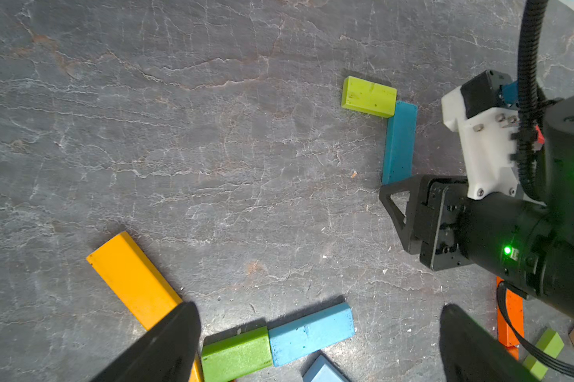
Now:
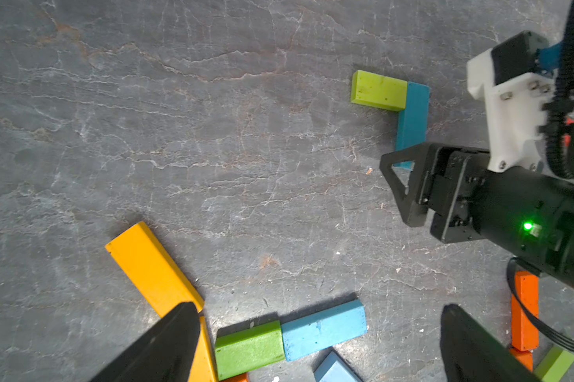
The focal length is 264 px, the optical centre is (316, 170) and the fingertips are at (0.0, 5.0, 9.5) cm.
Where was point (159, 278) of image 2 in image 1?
[143, 288]
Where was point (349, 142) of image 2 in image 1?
[333, 146]
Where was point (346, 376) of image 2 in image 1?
[335, 379]
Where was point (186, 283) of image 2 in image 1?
[171, 292]
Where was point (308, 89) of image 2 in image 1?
[291, 95]
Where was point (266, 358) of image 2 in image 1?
[253, 364]
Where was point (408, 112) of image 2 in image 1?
[397, 120]
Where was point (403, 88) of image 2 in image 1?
[392, 95]
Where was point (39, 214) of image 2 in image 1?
[18, 228]
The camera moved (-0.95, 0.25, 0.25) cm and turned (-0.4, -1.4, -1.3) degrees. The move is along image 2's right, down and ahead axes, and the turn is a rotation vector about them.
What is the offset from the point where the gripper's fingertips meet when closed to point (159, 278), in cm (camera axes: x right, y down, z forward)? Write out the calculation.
In image 1: (143, 288)
Lens distortion: small
Corrected for the turn = (143, 288) rotated by (0.4, 1.4, 1.3) degrees = (150, 280)
Disparity in x = 150 − 159 = -9 px, too small to triangulate
Depth by eye ≈ 22.4 cm
Right of the camera ≈ -13.4 cm
Down from the camera ≈ 8.6 cm
From the fingertips = (right, down, depth) − fingertips = (-13.4, 8.6, 22.4) − (0.0, 5.0, 9.5) = (-13.4, 3.6, 12.9) cm
Would the fingertips close on that exact spot? no
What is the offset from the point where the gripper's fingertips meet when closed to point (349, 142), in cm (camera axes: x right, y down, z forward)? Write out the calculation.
In image 1: (333, 146)
Lens distortion: small
Corrected for the turn = (333, 146) rotated by (0.4, 1.4, 1.3) degrees = (340, 145)
Disparity in x = 340 − 349 = -9 px, too small to triangulate
Depth by eye ≈ 28.7 cm
Right of the camera = (x − centre x) × depth ÷ focal length = (349 − 316) × 28.7 ÷ 264 = 3.6 cm
Down from the camera = (y − centre y) × depth ÷ focal length = (142 − 170) × 28.7 ÷ 264 = -3.0 cm
From the fingertips = (right, down, depth) − fingertips = (3.6, -3.0, 28.7) − (0.0, 5.0, 9.5) = (3.6, -8.0, 19.2) cm
Would the fingertips close on that exact spot? no
